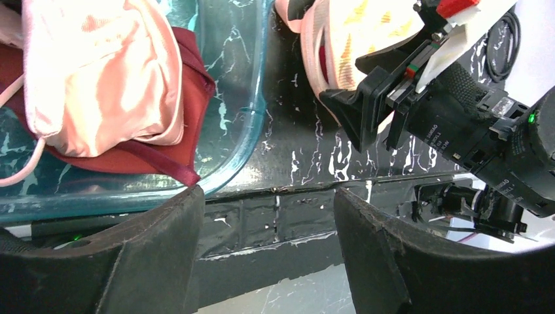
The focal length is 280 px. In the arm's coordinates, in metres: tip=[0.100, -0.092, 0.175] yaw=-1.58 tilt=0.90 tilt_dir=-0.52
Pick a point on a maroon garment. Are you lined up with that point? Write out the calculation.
Maroon garment: pixel (190, 86)
Going straight down, the gripper lands at: (184, 160)
Offset right in the image ≈ -0.003 m
Offset up in the image ≈ 0.069 m
Image right, in the arm's axes = (cos(yaw), sin(yaw)) = (cos(-1.58), sin(-1.58)) = (-0.009, -1.000)
Image up, in the arm's axes = (-sin(yaw), cos(yaw)) = (1.000, -0.009)
Move = offset right × image right + offset up × image up = -0.003 × (-0.009, -1.000) + 0.069 × (1.000, -0.009) = (0.069, 0.002) m
New position = tip + move = (0.100, -0.092) + (0.069, 0.002) = (0.169, -0.090) m
Distance to move = √(0.069² + 0.002²) = 0.069 m
Lined up (within 0.02 m)? 0.069 ≥ 0.02, so no
